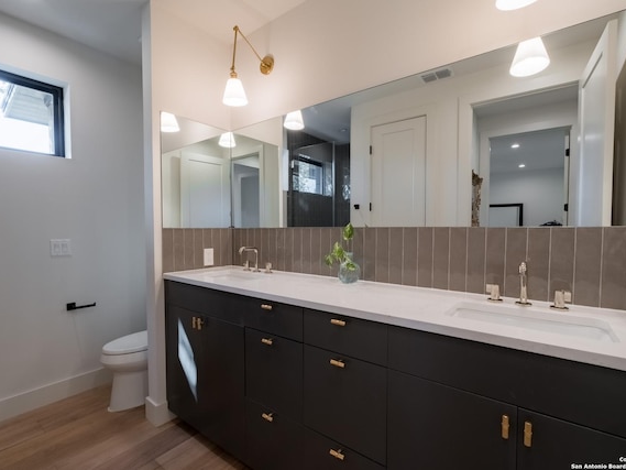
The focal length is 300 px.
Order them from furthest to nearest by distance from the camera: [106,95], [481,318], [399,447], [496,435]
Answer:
[106,95]
[481,318]
[399,447]
[496,435]

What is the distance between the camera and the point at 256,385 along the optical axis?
1458mm

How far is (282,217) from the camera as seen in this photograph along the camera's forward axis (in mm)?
2174

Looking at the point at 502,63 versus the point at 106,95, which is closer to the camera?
the point at 502,63

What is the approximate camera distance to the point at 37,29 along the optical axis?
6.89 ft

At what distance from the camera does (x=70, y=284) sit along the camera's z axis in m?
2.27

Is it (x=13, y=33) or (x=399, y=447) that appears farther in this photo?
(x=13, y=33)

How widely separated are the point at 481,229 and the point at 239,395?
1.43 meters

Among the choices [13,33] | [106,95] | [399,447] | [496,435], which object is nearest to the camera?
[496,435]

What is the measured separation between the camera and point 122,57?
98.6 inches

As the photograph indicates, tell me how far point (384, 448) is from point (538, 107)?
1453 mm

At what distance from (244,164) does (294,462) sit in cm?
195

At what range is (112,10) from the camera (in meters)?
1.95

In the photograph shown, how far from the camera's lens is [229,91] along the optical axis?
1940mm

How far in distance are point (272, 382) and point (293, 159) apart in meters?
1.42

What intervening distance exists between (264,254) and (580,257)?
5.87 feet

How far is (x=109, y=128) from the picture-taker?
8.06 feet

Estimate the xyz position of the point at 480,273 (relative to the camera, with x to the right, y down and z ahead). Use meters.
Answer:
(0.76, 0.17, 1.35)

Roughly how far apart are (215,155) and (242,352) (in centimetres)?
155

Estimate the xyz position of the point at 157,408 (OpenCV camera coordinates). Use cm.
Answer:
(-101, 113, 195)

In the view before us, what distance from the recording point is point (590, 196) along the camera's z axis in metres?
1.15

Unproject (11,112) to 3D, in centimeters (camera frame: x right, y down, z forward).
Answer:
(-210, -85, 209)

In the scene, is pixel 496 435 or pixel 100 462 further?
pixel 100 462
